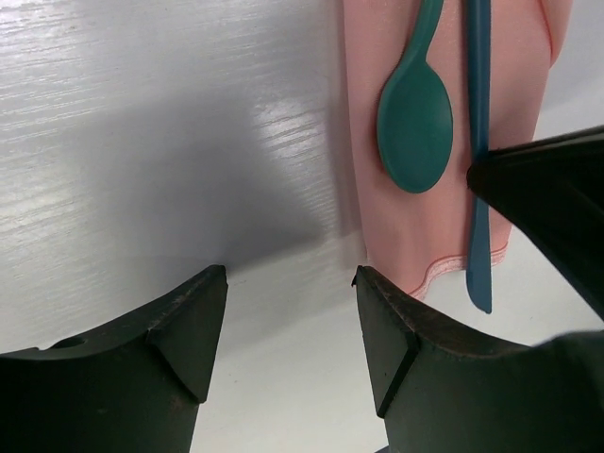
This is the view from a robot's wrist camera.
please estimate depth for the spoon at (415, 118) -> Approximately 0.146 metres.
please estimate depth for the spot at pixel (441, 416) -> Approximately 0.062 metres.
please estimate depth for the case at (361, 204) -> Approximately 0.163 metres.
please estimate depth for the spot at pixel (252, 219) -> Approximately 0.145 metres.
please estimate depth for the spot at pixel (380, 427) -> Approximately 0.104 metres.
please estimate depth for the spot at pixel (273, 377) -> Approximately 0.199 metres.
